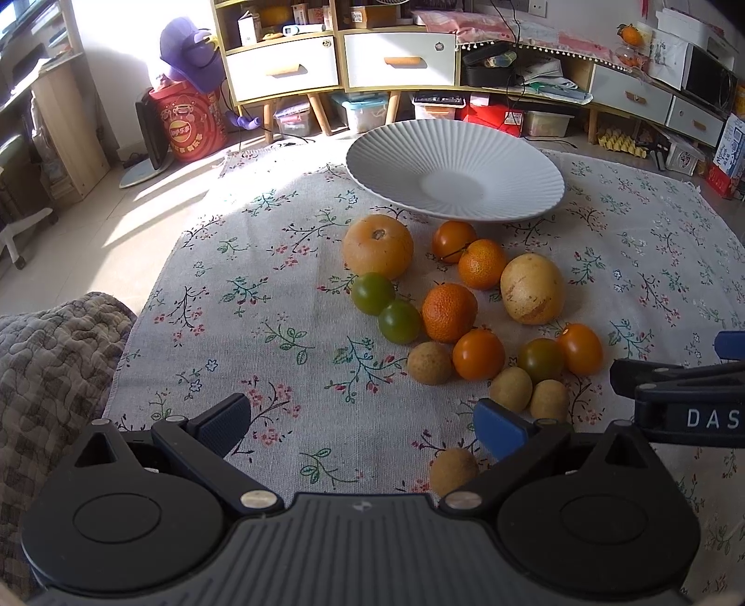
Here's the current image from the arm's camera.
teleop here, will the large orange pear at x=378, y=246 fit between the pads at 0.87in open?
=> nope
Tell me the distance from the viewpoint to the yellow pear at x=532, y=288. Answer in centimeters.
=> 20.0cm
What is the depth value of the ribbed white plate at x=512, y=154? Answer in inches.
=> 12.6in
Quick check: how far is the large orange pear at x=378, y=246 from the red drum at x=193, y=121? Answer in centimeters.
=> 123.9cm
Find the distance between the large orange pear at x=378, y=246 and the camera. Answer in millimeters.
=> 230mm
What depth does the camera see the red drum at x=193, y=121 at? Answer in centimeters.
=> 103.7cm
